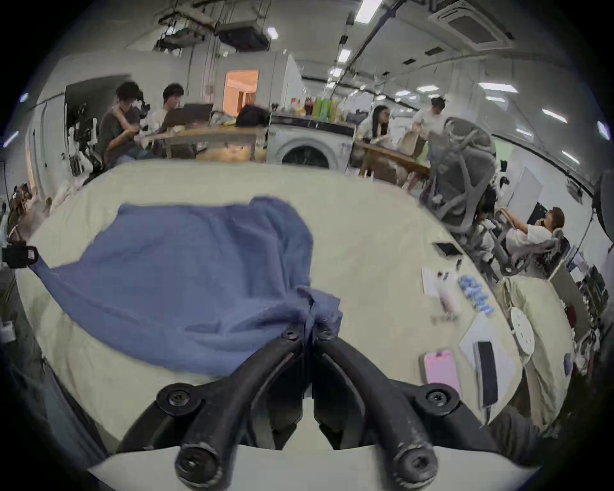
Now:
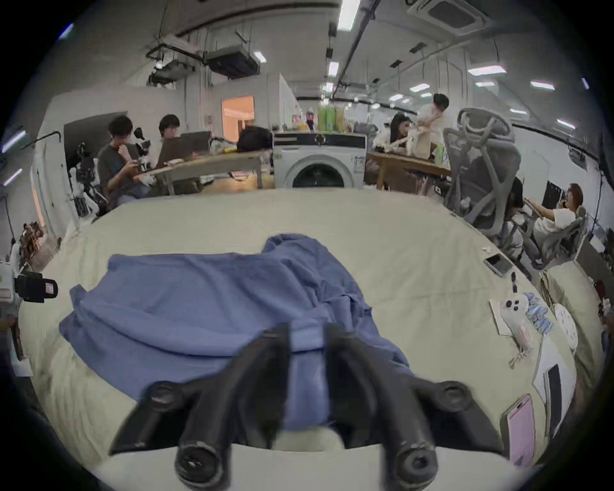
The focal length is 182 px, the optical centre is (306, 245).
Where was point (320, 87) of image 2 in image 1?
[328, 70]
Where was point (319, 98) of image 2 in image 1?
[326, 81]
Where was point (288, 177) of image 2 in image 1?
[279, 153]
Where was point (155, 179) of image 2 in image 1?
[154, 143]
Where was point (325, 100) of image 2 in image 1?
[331, 84]
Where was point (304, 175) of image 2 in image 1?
[294, 154]
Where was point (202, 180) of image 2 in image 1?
[199, 146]
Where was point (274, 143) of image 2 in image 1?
[271, 122]
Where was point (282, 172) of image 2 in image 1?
[274, 148]
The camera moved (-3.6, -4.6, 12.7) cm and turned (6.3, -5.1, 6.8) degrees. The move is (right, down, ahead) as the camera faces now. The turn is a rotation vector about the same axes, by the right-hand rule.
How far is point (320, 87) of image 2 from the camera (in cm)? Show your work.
Same point in image 1: (328, 70)
Lens distortion: too large to triangulate
Depth by eye: about 543.9 cm
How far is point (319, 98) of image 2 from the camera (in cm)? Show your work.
Same point in image 1: (326, 81)
Lens distortion: too large to triangulate
Depth by eye: about 573.8 cm
